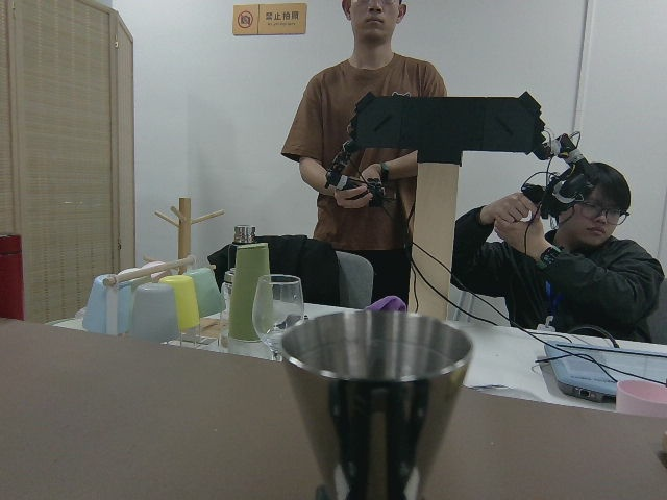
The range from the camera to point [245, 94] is 100.5 in.
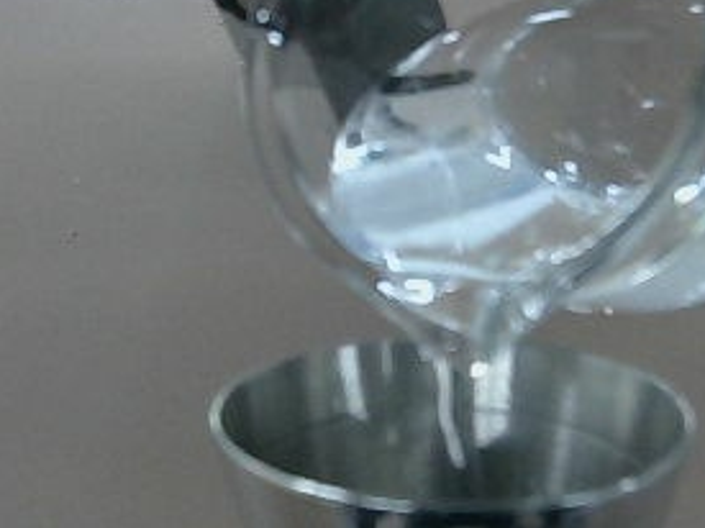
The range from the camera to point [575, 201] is 5.1 in.
